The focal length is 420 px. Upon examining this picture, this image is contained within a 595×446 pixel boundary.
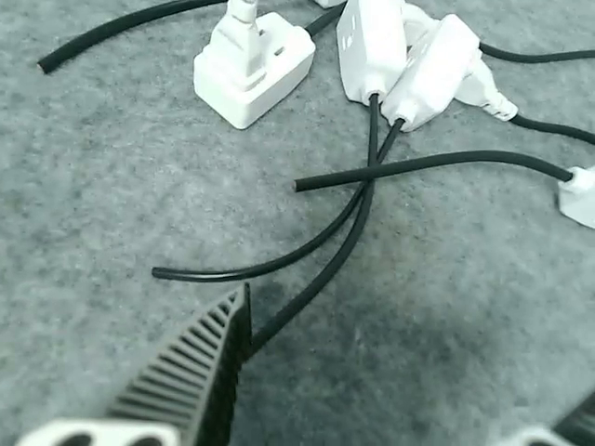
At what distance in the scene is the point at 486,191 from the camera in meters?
0.195

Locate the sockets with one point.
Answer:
(372, 46)

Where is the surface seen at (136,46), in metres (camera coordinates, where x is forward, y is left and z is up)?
(0.183, 0.069, 0.077)

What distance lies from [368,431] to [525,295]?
0.090m

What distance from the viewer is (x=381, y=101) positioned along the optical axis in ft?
0.617

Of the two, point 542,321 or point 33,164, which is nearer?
point 33,164

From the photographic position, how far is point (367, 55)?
0.562 feet

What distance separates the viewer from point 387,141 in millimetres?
184

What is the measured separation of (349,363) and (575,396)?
3.74 inches

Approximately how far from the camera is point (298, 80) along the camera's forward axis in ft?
0.609

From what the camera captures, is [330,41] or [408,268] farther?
[330,41]

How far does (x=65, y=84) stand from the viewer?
16.8 centimetres

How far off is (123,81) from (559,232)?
0.674 feet

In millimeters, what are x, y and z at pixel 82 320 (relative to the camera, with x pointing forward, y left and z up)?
(138, 70, -31)

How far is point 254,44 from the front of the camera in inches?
5.80

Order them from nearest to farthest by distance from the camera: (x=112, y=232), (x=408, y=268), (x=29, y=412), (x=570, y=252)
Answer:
(x=29, y=412), (x=112, y=232), (x=408, y=268), (x=570, y=252)

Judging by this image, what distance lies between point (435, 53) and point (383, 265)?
96 mm

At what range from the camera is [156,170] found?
0.162m
